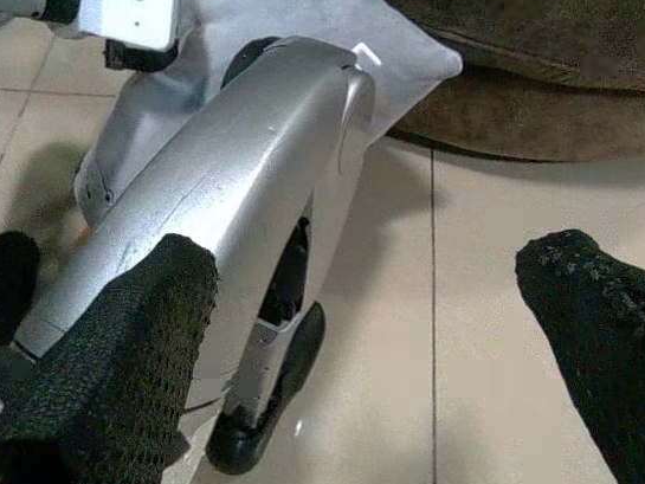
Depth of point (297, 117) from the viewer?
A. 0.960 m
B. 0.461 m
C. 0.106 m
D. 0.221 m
D.
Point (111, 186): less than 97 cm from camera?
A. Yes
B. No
A.
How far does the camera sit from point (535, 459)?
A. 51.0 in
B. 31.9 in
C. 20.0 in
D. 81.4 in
C.
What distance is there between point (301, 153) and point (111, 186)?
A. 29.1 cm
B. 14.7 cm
A.
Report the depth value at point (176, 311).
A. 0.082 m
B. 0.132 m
A.
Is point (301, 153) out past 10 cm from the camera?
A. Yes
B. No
A.
